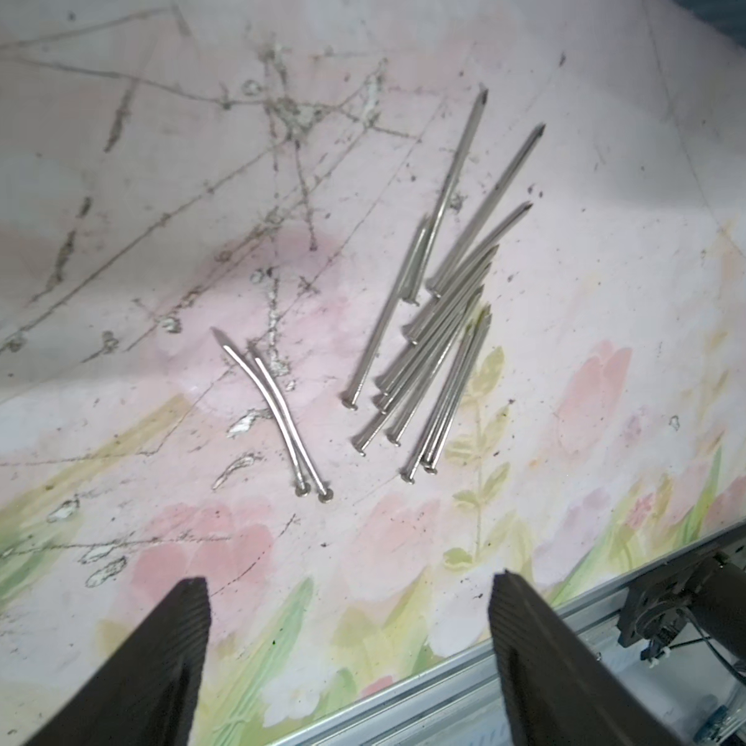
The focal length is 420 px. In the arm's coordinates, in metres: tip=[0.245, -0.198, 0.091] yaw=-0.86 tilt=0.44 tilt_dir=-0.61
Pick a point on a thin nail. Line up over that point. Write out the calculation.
Thin nail: pixel (405, 268)
Where the gripper would land: (265, 435)
Error right in the image ≈ 0.057 m
Error up in the image ≈ 0.056 m
Image right, in the arm's axes = (cos(yaw), sin(yaw)) = (cos(-0.86), sin(-0.86)) = (0.652, -0.758)
Image up, in the arm's axes = (-sin(yaw), cos(yaw)) = (0.758, 0.652)
Move = error right × image right + error up × image up = 0.057 × (0.652, -0.758) + 0.056 × (0.758, 0.652) = (0.080, -0.007) m
Target = tip + move = (0.245, -0.198) + (0.080, -0.007) = (0.325, -0.205) m
Distance to move = √(0.080² + (-0.007)²) = 0.080 m
Lined up before moving (within 0.02 m)? 0.080 ≥ 0.02, so no
